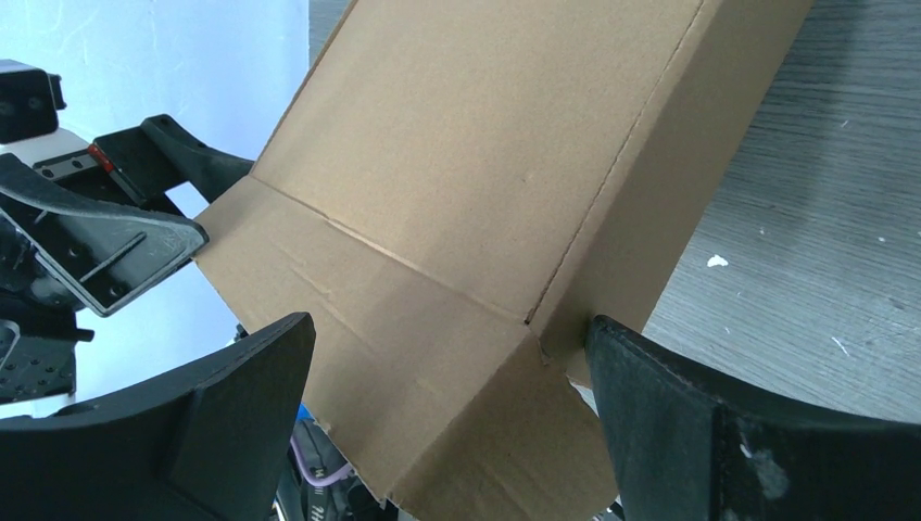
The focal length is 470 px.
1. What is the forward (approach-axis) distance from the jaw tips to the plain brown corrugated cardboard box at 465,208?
Moving straight along its axis, the tool tip reaches the level of the plain brown corrugated cardboard box at 465,208 after 3.8 centimetres.
